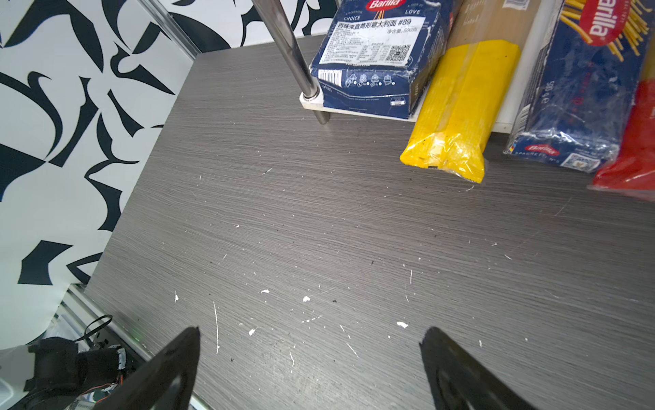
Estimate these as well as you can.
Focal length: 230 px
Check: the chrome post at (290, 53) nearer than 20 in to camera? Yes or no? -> yes
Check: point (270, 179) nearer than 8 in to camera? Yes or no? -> no
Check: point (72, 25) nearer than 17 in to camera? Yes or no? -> no
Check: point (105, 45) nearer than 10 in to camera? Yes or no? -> no
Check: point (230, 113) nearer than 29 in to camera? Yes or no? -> yes
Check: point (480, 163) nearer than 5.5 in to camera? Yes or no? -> no
